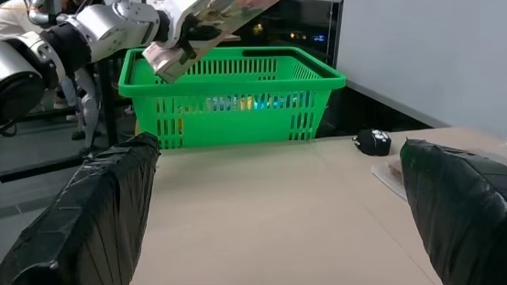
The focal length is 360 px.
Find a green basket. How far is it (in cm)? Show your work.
Position in the image: (215, 94)
Edges: (132, 99), (329, 95)
Apparent span = √((329 - 132)² + (99 - 95)²) = 197 px
Physical span ≈ 34.4 cm
Depth = focal length · physical span / apparent span = 360 · 34.4 / 197 = 62.9 cm
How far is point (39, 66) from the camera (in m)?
0.380
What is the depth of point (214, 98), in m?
0.612
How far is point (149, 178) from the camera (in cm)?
9.5
